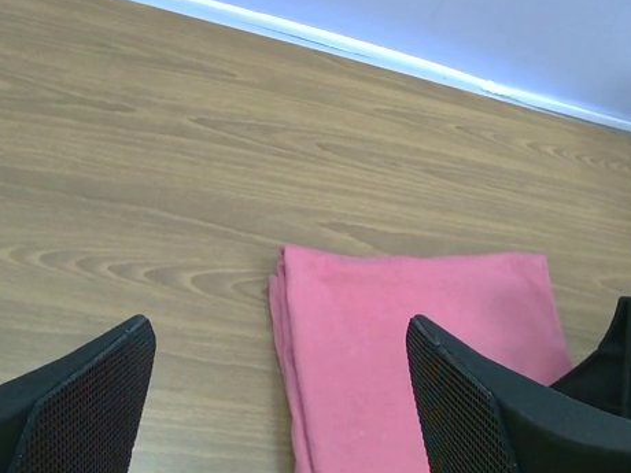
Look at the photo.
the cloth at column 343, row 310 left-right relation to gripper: Right.
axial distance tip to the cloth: 16.9 centimeters.
